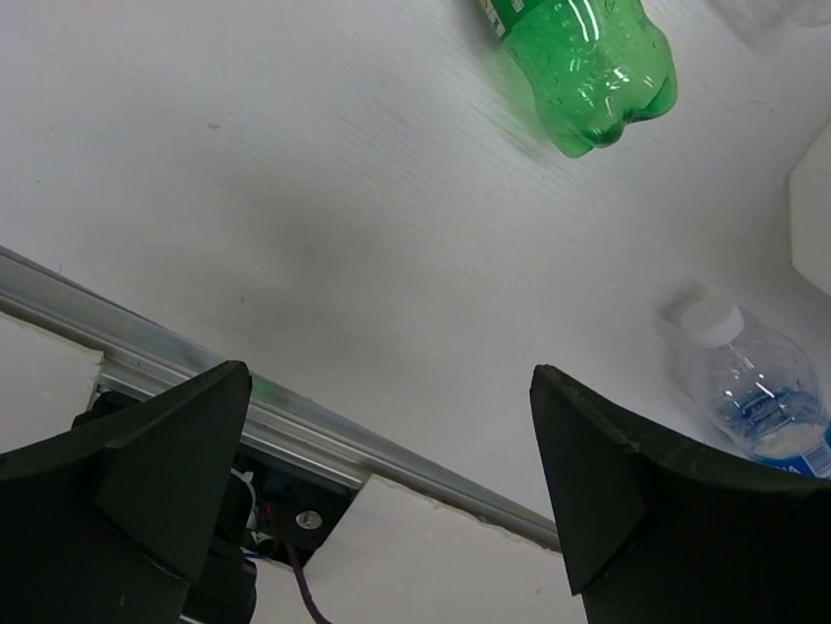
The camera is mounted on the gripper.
Q1. Sweeping a vertical line from the image's left edge toward its right, would it reach the metal rail located at (148, 358) before the green bottle located at (592, 57)?
A1. yes

Q2. If the photo were rotated 90 degrees counterclockwise, would the green bottle located at (592, 57) appear below or above the metal rail located at (148, 358)?
A2. above

Q3. Applying a synthetic depth-of-field filter focused right near the lens, which would lose more detail, the metal rail located at (148, 358) or the green bottle located at (592, 57)?
A3. the metal rail

Q4. Would it be accurate to say the metal rail located at (148, 358) is farther from the camera than the green bottle located at (592, 57)?
A4. yes

Q5. Sweeping a ruler's edge top-to-bottom across the picture, which object does it meet first, the green bottle located at (592, 57) or the metal rail located at (148, 358)?
A5. the green bottle

